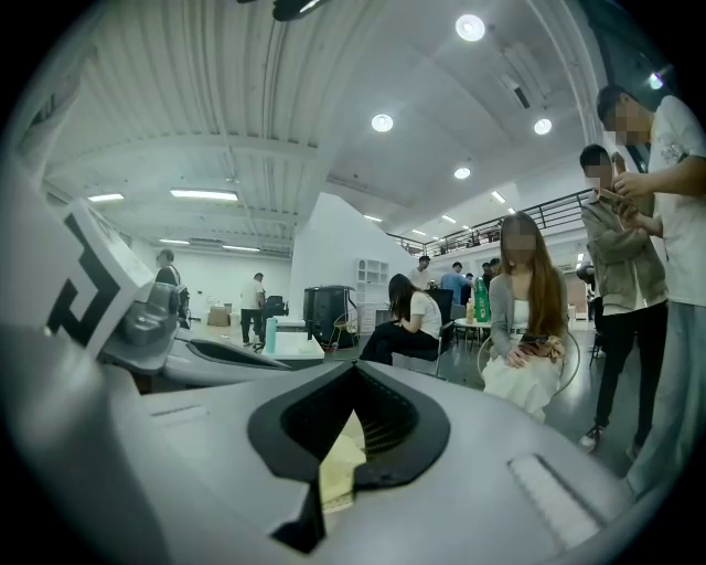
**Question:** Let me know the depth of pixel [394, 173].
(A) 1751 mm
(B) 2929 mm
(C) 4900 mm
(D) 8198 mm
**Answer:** (C)

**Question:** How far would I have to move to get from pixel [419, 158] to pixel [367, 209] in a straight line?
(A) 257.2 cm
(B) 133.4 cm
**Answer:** (A)

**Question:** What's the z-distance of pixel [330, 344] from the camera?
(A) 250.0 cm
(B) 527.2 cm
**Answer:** (A)

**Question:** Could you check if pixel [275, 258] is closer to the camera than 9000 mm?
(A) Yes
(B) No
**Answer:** (A)

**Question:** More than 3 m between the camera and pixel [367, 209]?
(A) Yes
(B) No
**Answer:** (A)

